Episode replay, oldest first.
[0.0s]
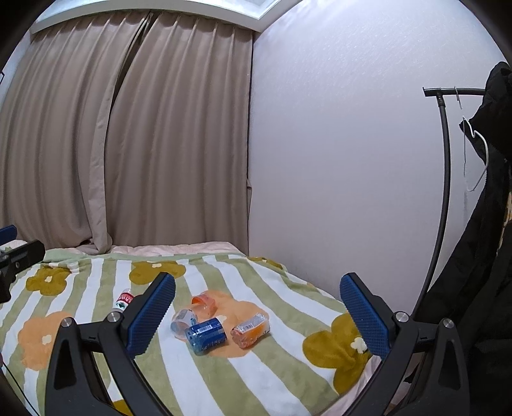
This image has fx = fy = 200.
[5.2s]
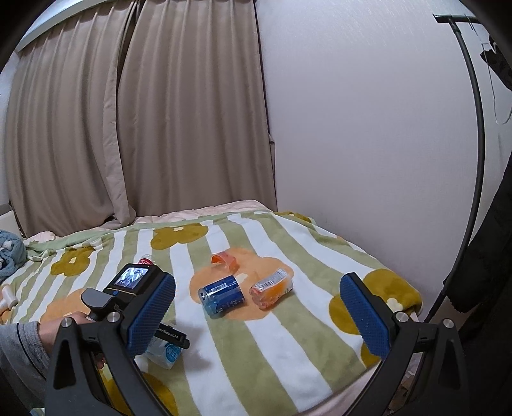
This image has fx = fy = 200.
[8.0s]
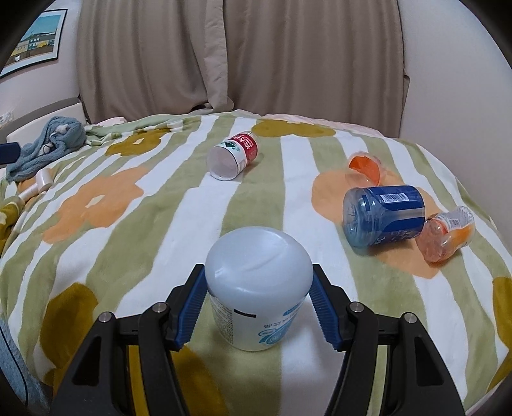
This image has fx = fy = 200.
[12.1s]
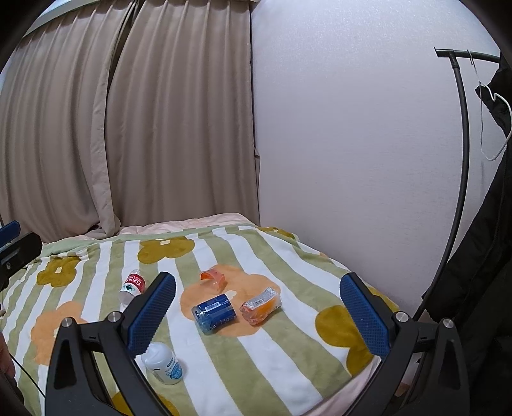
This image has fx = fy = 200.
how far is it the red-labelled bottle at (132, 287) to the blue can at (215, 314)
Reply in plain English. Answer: About 268mm apart.
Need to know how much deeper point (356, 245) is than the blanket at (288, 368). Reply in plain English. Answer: About 410mm further away.
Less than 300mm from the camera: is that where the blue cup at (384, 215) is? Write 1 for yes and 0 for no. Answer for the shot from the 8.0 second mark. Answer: 1
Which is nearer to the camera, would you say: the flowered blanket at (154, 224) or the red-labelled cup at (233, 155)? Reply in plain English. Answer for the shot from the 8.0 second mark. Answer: That's the flowered blanket.
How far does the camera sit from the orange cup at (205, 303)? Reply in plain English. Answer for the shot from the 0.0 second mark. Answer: Roughly 526mm from the viewpoint.
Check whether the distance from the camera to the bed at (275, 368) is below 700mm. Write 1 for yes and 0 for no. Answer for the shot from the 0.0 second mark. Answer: 1
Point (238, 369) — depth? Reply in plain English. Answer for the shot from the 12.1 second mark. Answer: Around 288mm.
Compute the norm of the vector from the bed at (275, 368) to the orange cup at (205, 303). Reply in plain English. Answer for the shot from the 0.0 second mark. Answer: Approximately 283mm.
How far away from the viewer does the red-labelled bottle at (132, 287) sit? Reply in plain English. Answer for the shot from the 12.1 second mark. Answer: Looks like 445mm.
